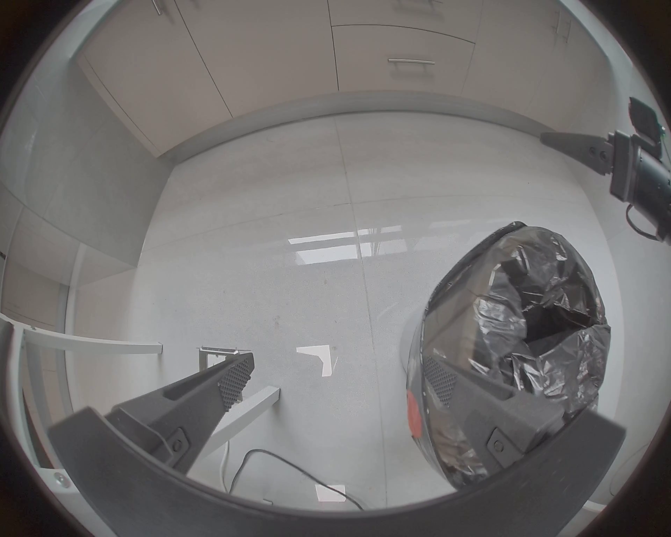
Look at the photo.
**Question:** The spot at <178, 341> vs the spot at <295, 390>, which is nearer the lens?
(A) the spot at <178, 341>
(B) the spot at <295, 390>
**Answer:** (B)

**Question:** Which is further into the scene, the spot at <289, 262> or the spot at <410, 153>?
(A) the spot at <410, 153>
(B) the spot at <289, 262>
**Answer:** (A)

**Question:** From the spot at <289, 262>, how far is the spot at <295, 390>?
(A) 65 mm
(B) 32 mm
(C) 267 mm
(D) 131 mm
**Answer:** (C)

**Question:** Find the distance between the spot at <416, 145> and the camera.
(A) 478 mm
(B) 235 mm
**Answer:** (A)

**Question:** Distance from camera to the spot at <326, 263>: does it exceed 800 mm?
(A) Yes
(B) No
**Answer:** (B)

